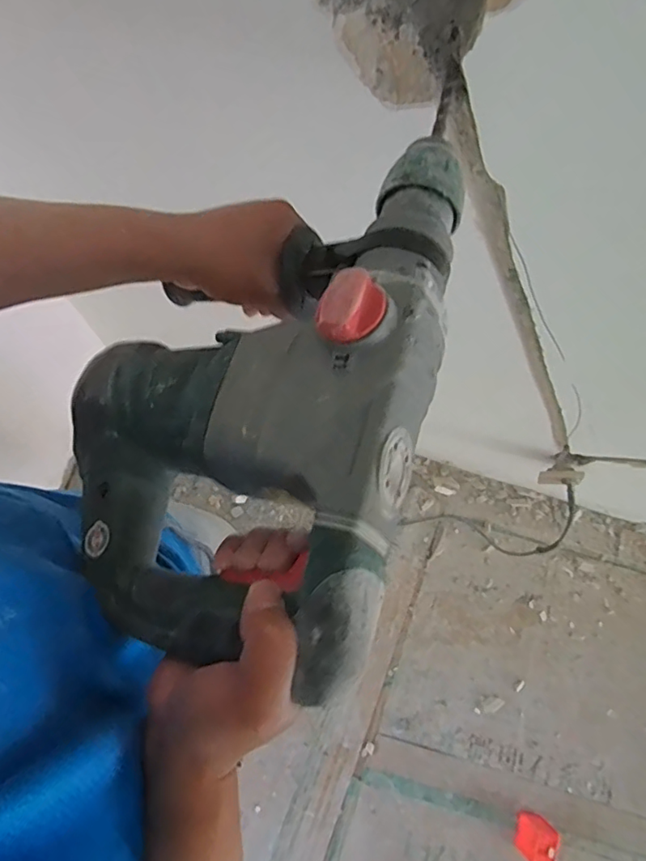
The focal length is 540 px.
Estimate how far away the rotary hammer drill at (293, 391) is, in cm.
36.2
